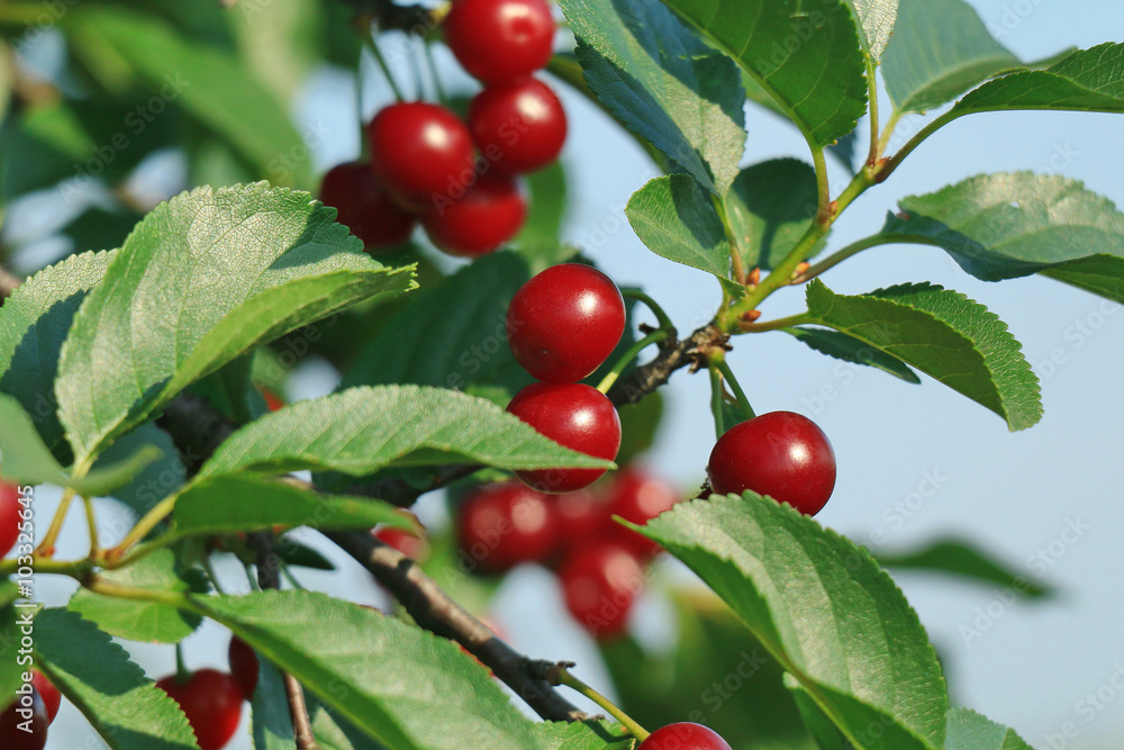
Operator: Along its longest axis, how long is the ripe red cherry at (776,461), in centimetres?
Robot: 1.9 cm.
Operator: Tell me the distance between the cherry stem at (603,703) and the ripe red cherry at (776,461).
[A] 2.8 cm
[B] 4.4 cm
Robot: B
